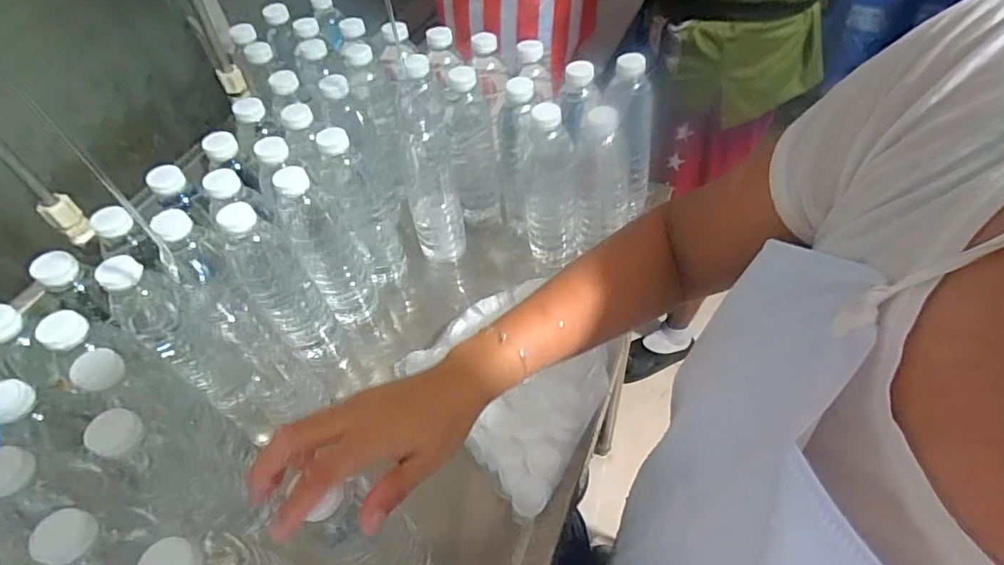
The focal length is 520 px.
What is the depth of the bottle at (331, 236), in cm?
57.6
